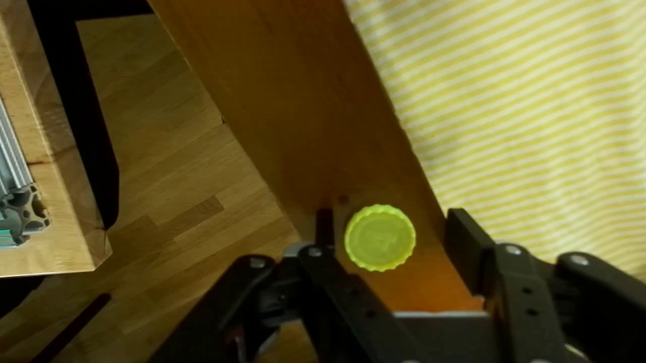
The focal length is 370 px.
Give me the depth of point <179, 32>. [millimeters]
approx. 139 mm
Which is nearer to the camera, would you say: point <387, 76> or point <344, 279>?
point <344, 279>
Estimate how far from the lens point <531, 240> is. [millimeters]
approx. 288 mm
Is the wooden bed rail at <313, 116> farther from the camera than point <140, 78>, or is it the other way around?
point <140, 78>
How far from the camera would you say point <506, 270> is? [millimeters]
approx. 107 mm
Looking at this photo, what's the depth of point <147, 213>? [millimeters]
approx. 1161 mm
